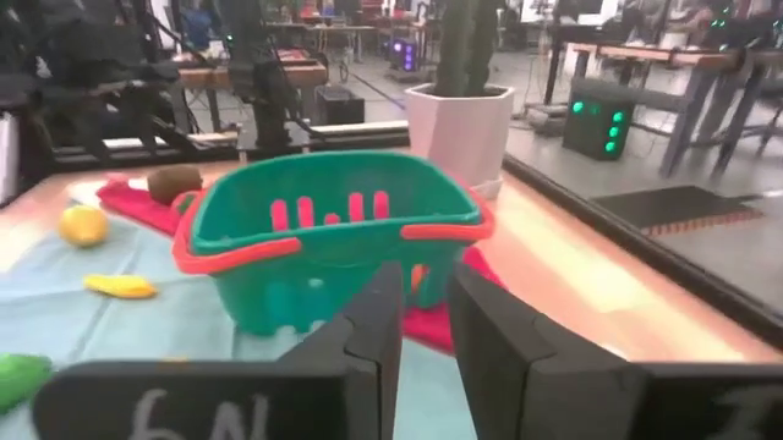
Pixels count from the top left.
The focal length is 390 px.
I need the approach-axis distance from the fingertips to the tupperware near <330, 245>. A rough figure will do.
About 0.15 m, forward only.
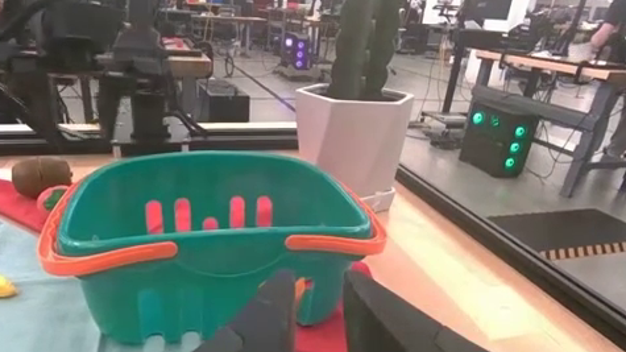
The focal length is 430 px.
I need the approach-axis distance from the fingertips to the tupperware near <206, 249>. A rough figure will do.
About 0.15 m, forward only.
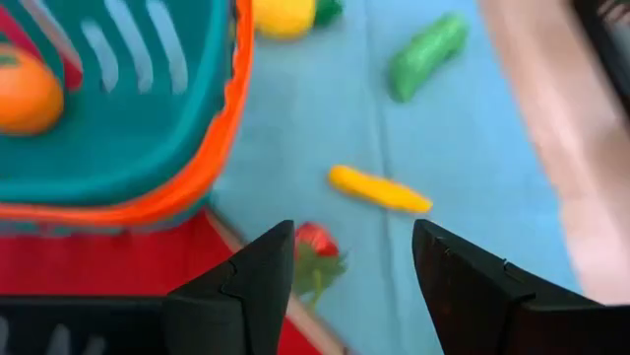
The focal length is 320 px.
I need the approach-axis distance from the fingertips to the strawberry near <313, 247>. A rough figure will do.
About 0.05 m, forward only.
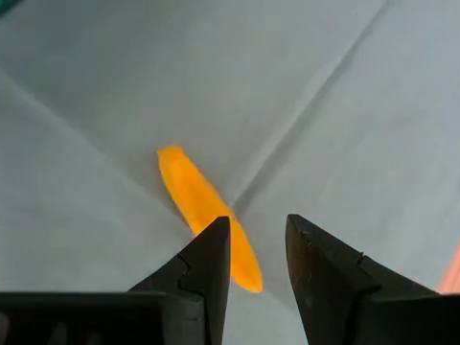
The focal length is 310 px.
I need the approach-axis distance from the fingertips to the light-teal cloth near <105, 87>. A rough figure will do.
About 0.03 m, forward only.
